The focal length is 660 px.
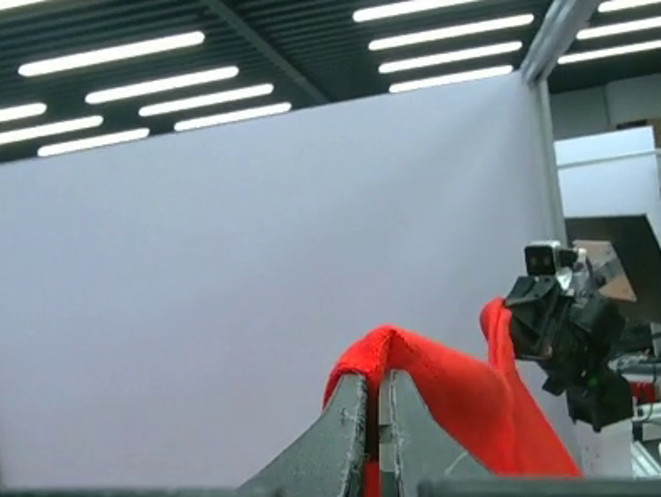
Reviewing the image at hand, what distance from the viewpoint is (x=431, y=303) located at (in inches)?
39.06

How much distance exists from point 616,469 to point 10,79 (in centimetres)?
217.2

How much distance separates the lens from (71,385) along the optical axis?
1123 millimetres

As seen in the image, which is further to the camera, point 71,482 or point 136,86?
point 136,86

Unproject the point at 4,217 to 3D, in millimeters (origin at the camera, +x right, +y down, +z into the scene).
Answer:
(-529, -49, 1125)

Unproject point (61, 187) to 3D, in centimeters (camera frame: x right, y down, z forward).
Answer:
(-42.9, -9.6, 110.5)

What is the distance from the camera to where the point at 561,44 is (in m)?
0.843

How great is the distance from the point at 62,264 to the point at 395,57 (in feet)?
6.476

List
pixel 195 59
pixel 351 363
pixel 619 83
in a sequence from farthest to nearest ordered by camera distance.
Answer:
pixel 619 83 → pixel 195 59 → pixel 351 363

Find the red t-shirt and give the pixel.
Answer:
(442, 390)

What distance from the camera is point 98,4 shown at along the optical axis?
1.689 metres

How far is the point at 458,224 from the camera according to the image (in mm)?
980

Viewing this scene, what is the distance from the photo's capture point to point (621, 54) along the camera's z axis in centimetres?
477.9

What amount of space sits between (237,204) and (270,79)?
5.838ft

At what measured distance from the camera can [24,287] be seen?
1125 mm

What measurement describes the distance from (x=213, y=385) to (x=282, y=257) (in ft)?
0.786

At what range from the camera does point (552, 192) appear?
96.1 cm
